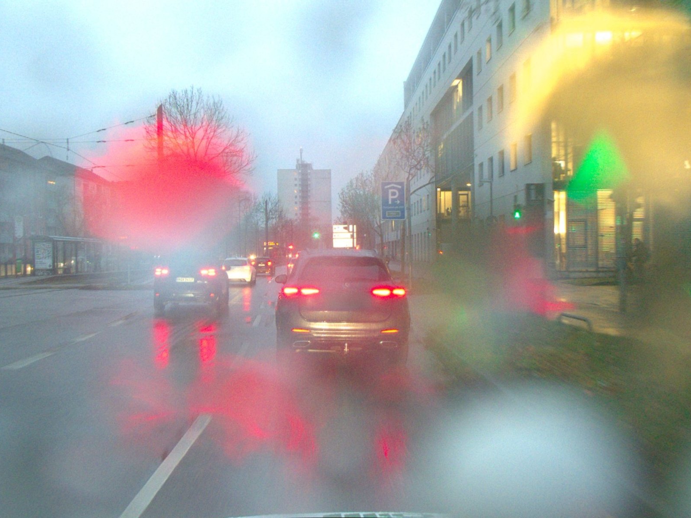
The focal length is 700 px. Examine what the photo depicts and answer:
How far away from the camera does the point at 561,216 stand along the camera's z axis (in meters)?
32.2

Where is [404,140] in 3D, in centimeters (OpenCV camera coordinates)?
(276, -530, 3252)

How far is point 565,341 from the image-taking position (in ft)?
32.7

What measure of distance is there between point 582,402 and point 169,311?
46.1 ft

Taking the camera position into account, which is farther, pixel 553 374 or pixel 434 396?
pixel 434 396

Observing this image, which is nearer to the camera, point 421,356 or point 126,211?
point 421,356

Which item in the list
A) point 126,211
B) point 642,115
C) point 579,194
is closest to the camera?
point 642,115

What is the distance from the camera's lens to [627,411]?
5.77 m

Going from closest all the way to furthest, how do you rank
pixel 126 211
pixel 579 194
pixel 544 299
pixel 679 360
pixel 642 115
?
pixel 642 115
pixel 679 360
pixel 544 299
pixel 579 194
pixel 126 211

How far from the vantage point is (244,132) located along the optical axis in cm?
4617

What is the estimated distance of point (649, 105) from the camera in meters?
6.70

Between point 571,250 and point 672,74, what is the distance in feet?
86.1

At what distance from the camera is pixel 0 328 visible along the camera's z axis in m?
14.5

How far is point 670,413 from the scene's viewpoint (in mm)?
5650

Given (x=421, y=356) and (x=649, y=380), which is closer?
(x=649, y=380)

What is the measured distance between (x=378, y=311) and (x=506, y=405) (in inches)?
85.0

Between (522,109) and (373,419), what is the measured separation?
2945cm

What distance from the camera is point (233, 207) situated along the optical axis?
5856 cm

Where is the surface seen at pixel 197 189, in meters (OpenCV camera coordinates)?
(-9.64, -4.29, 45.18)

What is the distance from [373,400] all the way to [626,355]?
3.11 metres

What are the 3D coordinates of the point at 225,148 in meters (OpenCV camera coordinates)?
(-7.94, -7.01, 46.16)

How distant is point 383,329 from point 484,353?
1.60 metres

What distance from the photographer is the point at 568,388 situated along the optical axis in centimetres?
697
